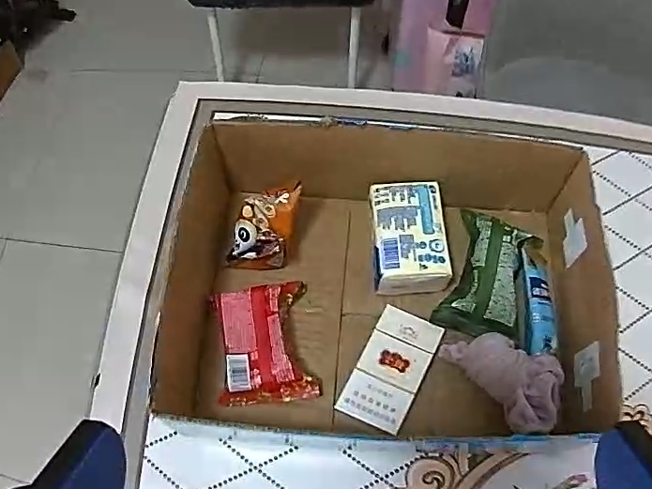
If you cut the picture in two and binned the half with the purple cloth located at x=517, y=373, which half, left or right, did you bin? Right
Splitting the photo down the middle, which half would be wrong to throw away if the blue packet located at x=538, y=301 is needed, left or right? Right
Suppose the red packet located at x=256, y=344 was accidentally set down in the green packet located at x=484, y=268's spot. To return it, should it go left or right in this view? Left
Suppose the green packet located at x=484, y=268 stays put and the red packet located at x=256, y=344 is blown toward it. Would the red packet located at x=256, y=344 drift to the right in the photo? Yes
